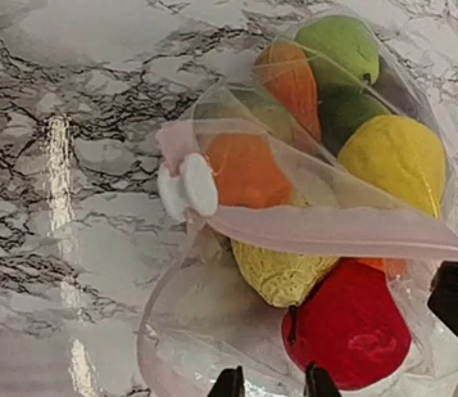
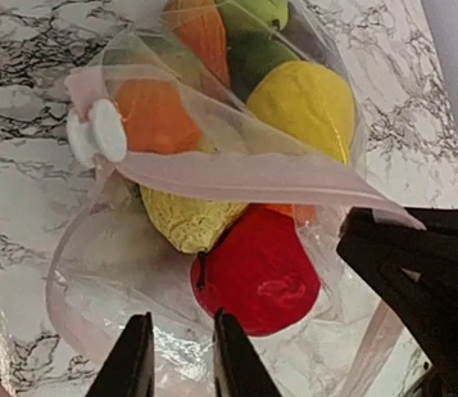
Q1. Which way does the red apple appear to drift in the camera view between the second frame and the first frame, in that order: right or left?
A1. Right

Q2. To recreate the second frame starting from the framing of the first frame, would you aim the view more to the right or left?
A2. Right

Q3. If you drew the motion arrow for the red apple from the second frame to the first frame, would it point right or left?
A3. Right

